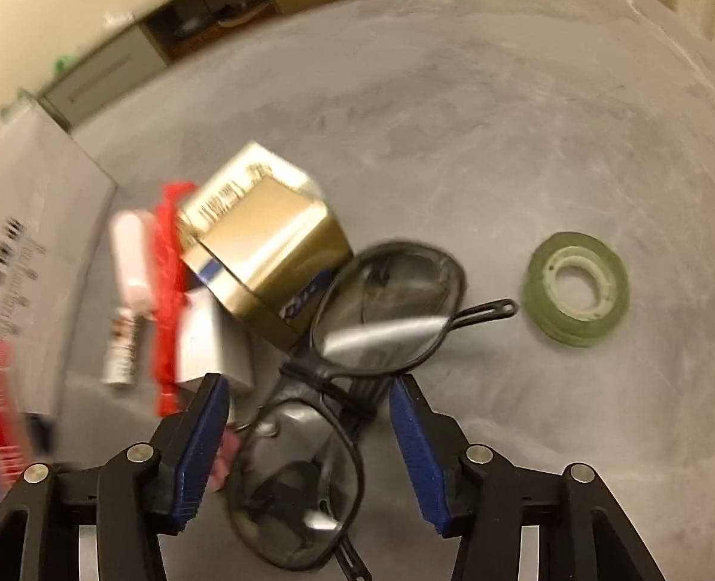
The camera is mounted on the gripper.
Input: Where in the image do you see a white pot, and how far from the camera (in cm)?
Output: I'd need a view that shows the white pot, and this one doesn't.
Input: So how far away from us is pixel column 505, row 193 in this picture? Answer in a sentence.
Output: Pixel column 505, row 193 is at a depth of 17.6 cm.
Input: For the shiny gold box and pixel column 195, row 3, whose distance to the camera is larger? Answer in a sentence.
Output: Of the two, the shiny gold box and pixel column 195, row 3, the farther is pixel column 195, row 3.
